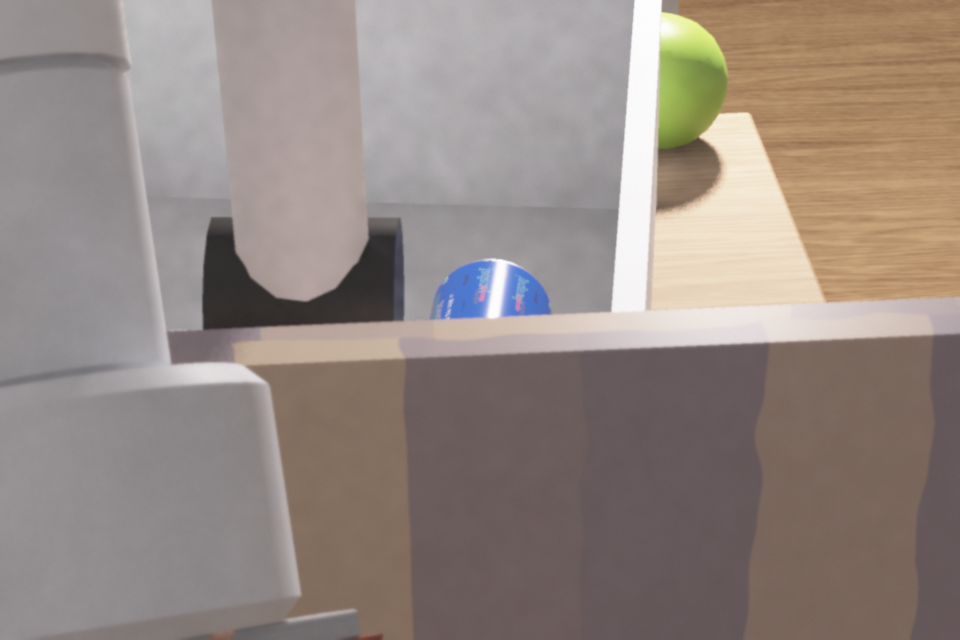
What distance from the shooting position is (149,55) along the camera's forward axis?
127.8 cm

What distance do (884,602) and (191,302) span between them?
1.854 ft

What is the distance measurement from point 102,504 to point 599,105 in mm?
807

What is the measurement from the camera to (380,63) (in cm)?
127.0

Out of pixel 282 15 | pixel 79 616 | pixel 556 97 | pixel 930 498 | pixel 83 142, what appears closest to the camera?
pixel 79 616

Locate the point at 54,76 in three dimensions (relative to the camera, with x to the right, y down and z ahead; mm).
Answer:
(-85, -49, 515)

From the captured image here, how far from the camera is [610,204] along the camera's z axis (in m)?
1.297

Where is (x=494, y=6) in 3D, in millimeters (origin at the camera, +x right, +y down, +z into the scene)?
(7, -152, 1251)

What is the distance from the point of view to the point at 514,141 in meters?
1.285

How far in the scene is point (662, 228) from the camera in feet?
4.215

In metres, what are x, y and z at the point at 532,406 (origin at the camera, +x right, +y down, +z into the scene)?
(0.014, 0.023, 0.676)

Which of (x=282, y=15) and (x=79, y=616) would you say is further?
(x=282, y=15)

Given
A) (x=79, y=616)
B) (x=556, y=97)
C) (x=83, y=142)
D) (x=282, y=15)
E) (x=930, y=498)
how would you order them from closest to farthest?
(x=79, y=616)
(x=83, y=142)
(x=930, y=498)
(x=282, y=15)
(x=556, y=97)

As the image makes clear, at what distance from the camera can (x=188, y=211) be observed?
51.19 inches

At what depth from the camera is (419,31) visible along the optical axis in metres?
1.261

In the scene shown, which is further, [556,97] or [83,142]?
[556,97]

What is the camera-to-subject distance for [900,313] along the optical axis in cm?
68.5

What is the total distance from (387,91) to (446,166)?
4.9cm

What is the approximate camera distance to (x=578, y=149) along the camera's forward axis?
1.284 m

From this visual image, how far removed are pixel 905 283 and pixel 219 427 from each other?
2497 mm

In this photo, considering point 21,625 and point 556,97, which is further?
point 556,97

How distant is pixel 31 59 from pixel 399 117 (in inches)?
30.28

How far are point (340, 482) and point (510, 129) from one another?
0.617 meters
